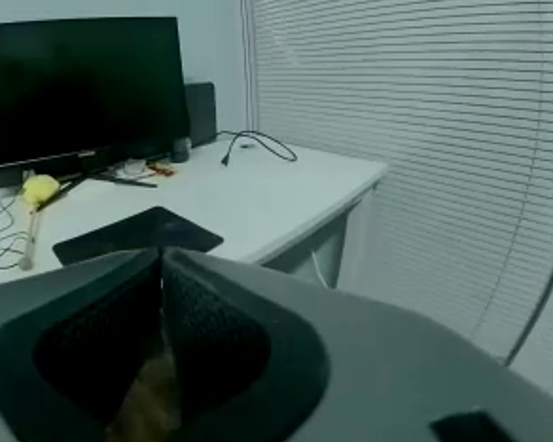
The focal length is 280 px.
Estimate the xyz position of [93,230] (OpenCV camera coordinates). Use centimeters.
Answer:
(-34.8, 4.0, 50.0)

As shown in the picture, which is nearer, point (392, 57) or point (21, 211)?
point (21, 211)

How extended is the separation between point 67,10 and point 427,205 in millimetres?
1236

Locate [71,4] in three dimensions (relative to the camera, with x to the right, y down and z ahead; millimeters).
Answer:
(-557, -594, 500)

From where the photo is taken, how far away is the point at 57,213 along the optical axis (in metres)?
0.528

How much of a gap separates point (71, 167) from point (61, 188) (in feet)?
0.355

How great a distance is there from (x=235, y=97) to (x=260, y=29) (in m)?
0.307

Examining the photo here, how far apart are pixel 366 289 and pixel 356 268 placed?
5.71 inches

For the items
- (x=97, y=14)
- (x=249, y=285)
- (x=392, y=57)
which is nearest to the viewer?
(x=249, y=285)

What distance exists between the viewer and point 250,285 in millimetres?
90

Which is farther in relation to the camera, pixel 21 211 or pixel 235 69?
pixel 235 69

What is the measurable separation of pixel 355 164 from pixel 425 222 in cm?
28.5

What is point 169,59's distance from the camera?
64.8 cm

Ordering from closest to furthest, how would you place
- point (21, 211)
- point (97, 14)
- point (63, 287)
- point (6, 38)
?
point (63, 287)
point (6, 38)
point (21, 211)
point (97, 14)

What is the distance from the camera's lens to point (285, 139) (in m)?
1.172

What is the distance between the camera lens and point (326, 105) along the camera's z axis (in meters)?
0.989

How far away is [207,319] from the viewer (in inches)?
3.63

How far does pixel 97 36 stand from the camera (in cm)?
48.8

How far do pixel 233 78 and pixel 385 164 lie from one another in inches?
25.84

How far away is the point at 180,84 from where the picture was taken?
700mm

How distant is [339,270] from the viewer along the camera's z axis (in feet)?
3.646

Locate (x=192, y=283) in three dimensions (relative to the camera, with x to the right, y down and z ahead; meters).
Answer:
(-0.026, 0.021, 0.095)

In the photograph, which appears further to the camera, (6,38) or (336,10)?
(336,10)
